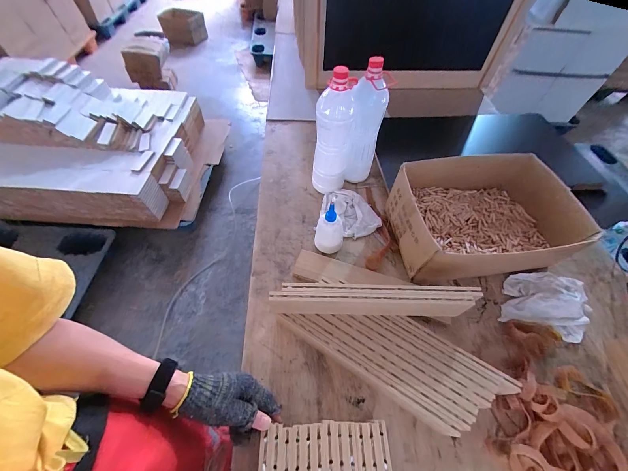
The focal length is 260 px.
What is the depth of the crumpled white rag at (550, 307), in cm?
57.0
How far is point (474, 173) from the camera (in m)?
0.541
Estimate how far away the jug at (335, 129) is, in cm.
64.0
